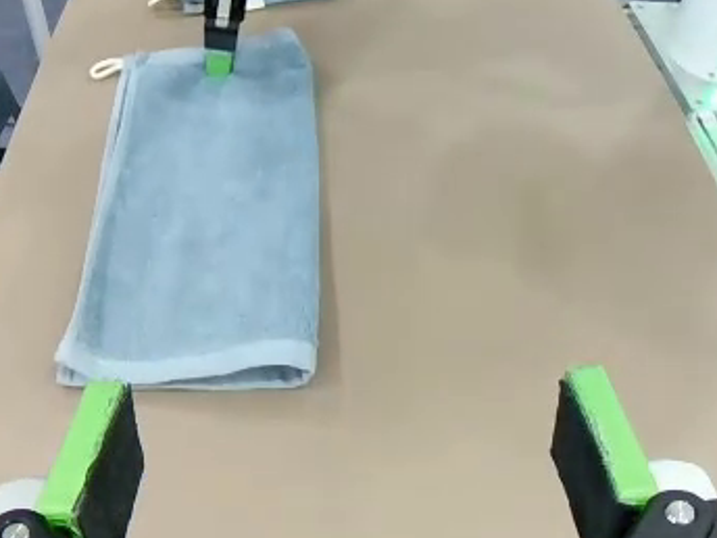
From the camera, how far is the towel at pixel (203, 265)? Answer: Roughly 52 centimeters.
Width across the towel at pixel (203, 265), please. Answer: Roughly 17 centimeters.
